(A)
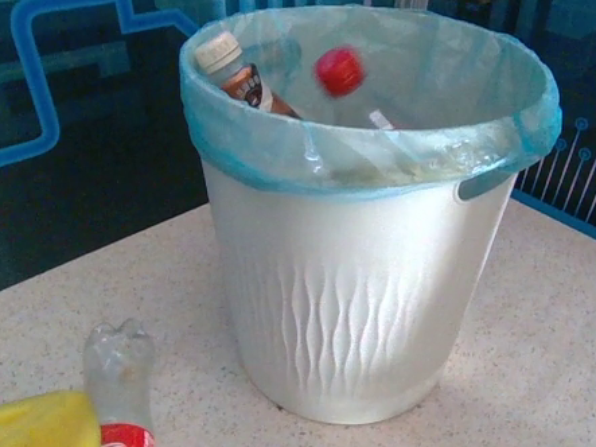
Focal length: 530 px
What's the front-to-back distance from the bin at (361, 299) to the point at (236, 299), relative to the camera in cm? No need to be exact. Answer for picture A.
7 cm
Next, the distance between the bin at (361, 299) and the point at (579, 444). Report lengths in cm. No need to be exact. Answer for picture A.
27 cm
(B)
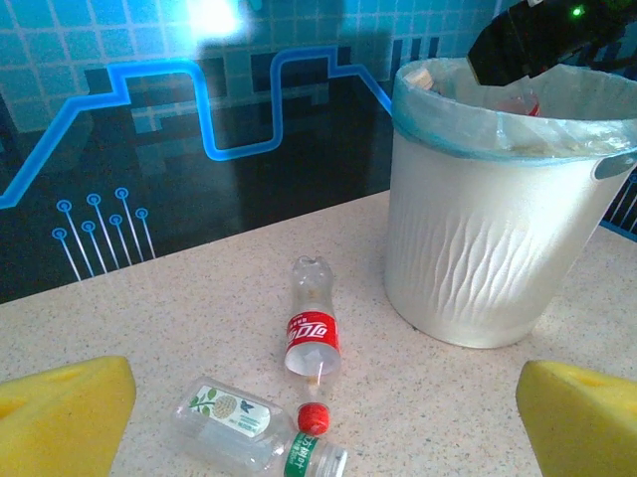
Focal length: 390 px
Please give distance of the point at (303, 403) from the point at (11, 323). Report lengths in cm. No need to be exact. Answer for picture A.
33 cm
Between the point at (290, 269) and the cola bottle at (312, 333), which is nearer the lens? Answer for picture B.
the cola bottle at (312, 333)
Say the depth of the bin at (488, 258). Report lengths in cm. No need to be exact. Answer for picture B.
40 cm
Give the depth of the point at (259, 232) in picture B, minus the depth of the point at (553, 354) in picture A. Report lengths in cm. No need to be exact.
17 cm
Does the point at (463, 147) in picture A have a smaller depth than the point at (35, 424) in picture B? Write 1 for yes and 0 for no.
0
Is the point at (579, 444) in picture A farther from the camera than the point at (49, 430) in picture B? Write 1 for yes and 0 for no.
1
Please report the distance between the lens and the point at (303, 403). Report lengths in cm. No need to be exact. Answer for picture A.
45 cm
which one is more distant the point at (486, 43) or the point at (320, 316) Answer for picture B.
the point at (320, 316)
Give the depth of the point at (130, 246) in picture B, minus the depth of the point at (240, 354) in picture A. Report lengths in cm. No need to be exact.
10 cm
